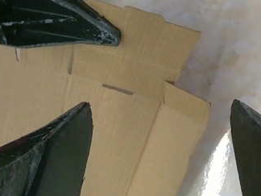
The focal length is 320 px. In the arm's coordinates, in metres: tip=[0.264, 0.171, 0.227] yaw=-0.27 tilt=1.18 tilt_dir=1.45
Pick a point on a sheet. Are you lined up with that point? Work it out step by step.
Sheet: at (114, 112)
Going straight down, the gripper lands at: (229, 135)
Gap right in the picture ≈ -0.091 m
Gap up in the picture ≈ 0.016 m
Picture right, in the arm's axes = (cos(yaw), sin(yaw)) = (cos(-0.27), sin(-0.27)) = (0.964, -0.267)
Picture up, in the arm's axes = (-sin(yaw), cos(yaw)) = (0.267, 0.964)
Move = gap right · picture right + gap up · picture up = -0.091 · (0.964, -0.267) + 0.016 · (0.267, 0.964) = (-0.083, 0.040) m
Goal = tip + move = (0.264, 0.171) + (-0.083, 0.040) = (0.181, 0.211) m
Distance to move = √((-0.083)² + 0.040²) = 0.092 m
Lined up (within 0.02 m)? 0.092 ≥ 0.02, so no
